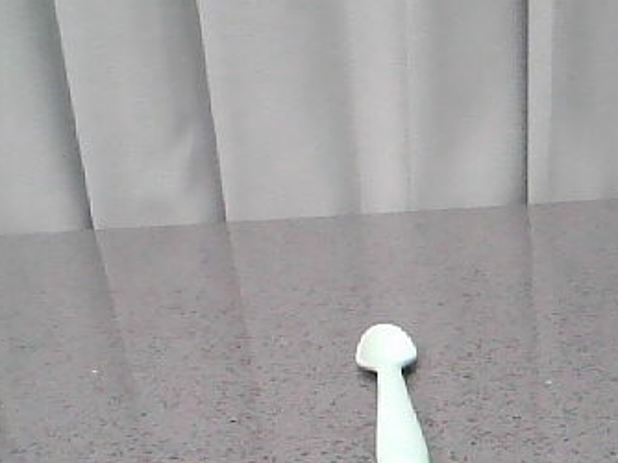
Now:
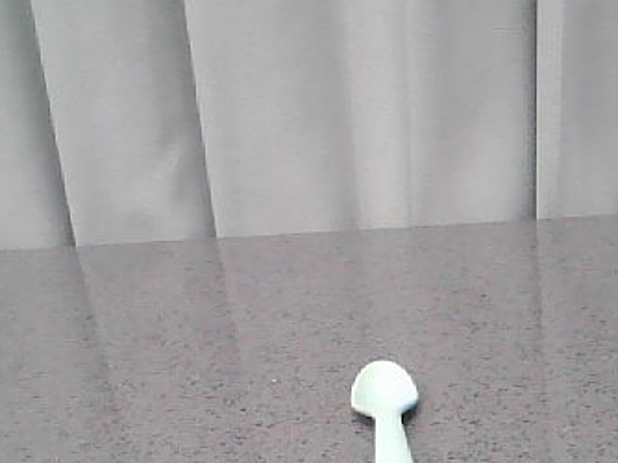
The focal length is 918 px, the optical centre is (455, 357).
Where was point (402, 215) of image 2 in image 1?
[402, 200]
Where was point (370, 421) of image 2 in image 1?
[374, 375]
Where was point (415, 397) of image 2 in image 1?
[414, 355]
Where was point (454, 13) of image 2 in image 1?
[450, 10]
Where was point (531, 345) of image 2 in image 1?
[520, 312]
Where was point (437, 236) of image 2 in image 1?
[435, 219]
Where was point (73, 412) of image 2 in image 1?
[105, 370]
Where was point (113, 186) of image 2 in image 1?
[131, 173]
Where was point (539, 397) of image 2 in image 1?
[526, 355]
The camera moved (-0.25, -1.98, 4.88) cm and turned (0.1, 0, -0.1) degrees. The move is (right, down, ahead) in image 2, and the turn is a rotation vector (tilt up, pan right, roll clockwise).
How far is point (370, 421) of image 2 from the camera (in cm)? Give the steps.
Match in image 1: (374, 375)
Lens distortion: small
Without the rotation = (374, 375) rotated by (-0.1, 0, 0.1) degrees = (374, 376)
Disparity in y = 376 - 421 = -45 px
Pixels from centre = 376 - 357 = 19 px
Depth = (focal length * move down - pixels from centre * move ahead) / disparity = (918 * (-1.98) - 19 * 4.88) / (-45) = (-1817.64 - 92.72) / (-45) = -1910.36 / (-45) = 42.5 cm
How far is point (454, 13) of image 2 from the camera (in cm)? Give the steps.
Match in image 1: (450, 10)
Lens distortion: small
Without the rotation = (450, 10) rotated by (-0.1, 0, 0.1) degrees = (451, 12)
Disparity in x = 451 - 454 = -3 px, too small to triangulate
Estimated depth: about 71.3 cm
